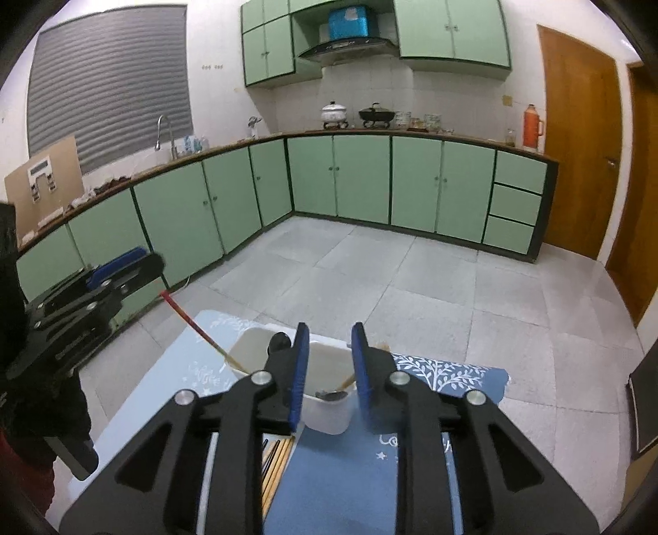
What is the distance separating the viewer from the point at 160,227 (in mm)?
1236

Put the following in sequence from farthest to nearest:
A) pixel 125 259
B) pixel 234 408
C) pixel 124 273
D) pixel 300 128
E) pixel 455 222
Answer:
pixel 300 128 → pixel 455 222 → pixel 125 259 → pixel 124 273 → pixel 234 408

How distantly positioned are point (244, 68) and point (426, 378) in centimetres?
283.3

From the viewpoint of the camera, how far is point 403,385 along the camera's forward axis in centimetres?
7.6

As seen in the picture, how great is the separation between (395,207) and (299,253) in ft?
2.63

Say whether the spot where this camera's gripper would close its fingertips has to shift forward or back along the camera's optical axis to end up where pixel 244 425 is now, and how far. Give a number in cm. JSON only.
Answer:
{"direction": "back", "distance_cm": 7.2}

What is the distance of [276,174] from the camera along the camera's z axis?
2021 millimetres

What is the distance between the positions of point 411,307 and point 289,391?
1233 mm

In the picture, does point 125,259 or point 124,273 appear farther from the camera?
point 125,259

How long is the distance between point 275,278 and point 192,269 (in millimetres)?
585

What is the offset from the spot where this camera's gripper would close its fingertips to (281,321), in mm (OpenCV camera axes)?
(-242, 221, 1083)

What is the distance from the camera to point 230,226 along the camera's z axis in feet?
5.59

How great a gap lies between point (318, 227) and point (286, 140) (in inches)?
32.72

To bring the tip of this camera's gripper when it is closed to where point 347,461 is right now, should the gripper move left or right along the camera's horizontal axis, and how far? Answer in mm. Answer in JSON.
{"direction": "right", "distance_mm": 22}

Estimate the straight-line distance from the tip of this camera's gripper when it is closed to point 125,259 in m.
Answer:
0.17

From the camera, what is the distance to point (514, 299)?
1167 millimetres

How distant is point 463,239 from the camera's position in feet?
5.47

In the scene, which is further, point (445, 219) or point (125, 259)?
point (445, 219)

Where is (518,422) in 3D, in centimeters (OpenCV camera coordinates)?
(71.3, 57.8, 61.2)

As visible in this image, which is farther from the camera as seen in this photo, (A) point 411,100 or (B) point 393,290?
(A) point 411,100

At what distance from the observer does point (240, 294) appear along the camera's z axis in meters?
1.41

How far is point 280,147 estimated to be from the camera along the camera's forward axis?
77.48 inches

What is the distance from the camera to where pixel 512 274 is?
4.449 ft

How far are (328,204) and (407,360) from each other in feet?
6.19

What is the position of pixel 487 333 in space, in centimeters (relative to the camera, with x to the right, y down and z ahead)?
(75.6, 30.9, 100.6)

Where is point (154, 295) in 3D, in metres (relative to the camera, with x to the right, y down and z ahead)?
(-1.097, 0.165, 1.298)

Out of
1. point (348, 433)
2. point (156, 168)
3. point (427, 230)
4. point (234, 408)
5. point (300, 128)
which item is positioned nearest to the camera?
point (234, 408)
